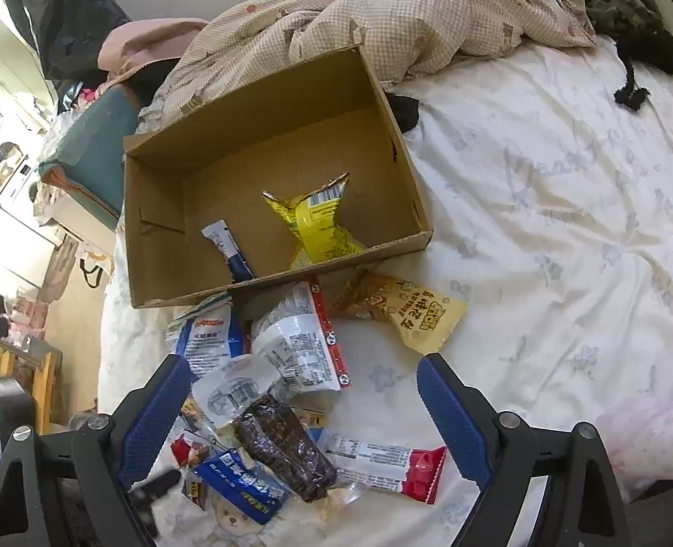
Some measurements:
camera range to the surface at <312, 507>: 7.7 inches.
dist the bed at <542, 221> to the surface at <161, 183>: 16.6 inches.
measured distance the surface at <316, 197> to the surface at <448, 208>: 5.1 inches.
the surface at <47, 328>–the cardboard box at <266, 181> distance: 88.2 inches.
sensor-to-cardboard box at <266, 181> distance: 13.3 inches.
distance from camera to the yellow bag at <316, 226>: 10.1 inches.
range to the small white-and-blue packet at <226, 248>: 12.8 inches.
